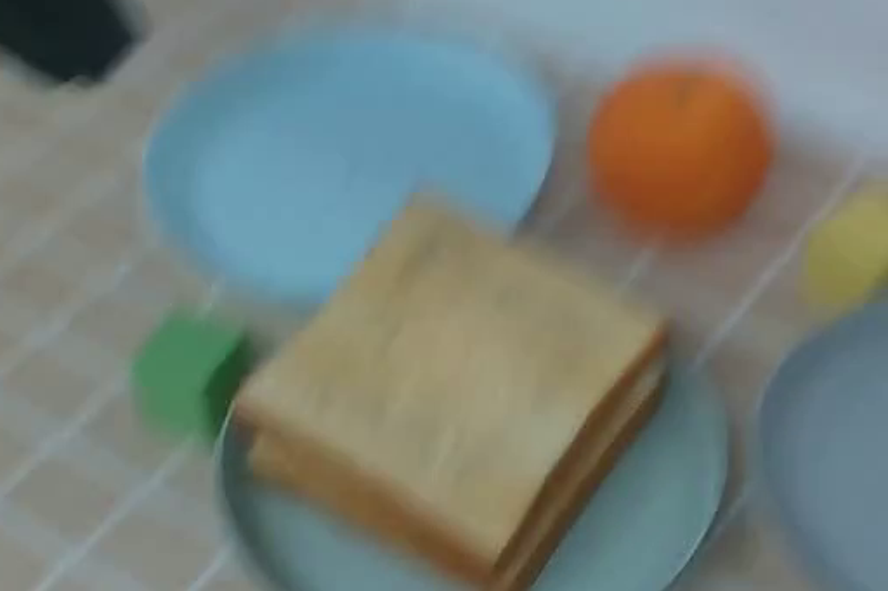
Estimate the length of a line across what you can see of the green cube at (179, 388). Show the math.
Physical span: about 4.8 cm
Edge pixels: (160, 428), (214, 320)
Apparent span = sqrt((214 - 160)^2 + (428 - 320)^2) = 121 px
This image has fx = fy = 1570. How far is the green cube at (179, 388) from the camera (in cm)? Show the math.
Distance = focal length * physical span / apparent span = 1570 * 4.8 / 121 = 62.3 cm
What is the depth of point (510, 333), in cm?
57.3
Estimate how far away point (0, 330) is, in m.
0.681
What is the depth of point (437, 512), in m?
0.539
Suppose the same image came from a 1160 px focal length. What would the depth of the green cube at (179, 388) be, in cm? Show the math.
Distance = focal length * physical span / apparent span = 1160 * 4.8 / 121 = 46.0 cm
